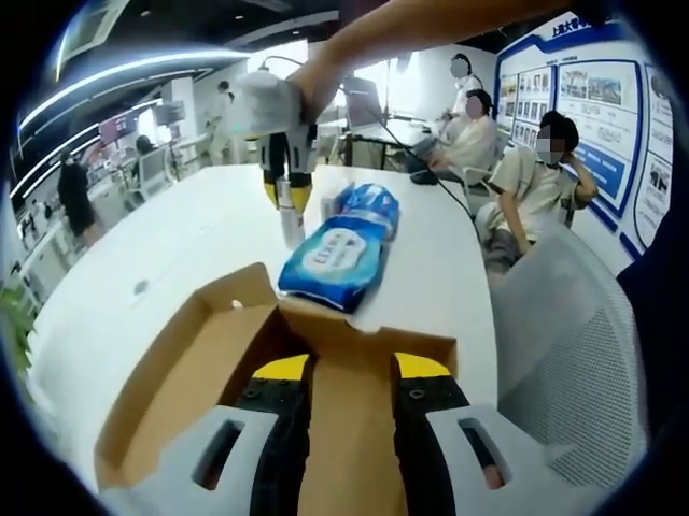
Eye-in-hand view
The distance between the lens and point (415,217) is 48 centimetres.
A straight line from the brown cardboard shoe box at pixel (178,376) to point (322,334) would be 17 centimetres long.
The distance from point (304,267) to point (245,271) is 11 centimetres.
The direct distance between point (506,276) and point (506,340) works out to 10 centimetres.
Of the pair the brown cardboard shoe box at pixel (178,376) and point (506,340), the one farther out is point (506,340).
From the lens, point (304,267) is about 30 centimetres away.
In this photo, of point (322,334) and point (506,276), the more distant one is point (506,276).
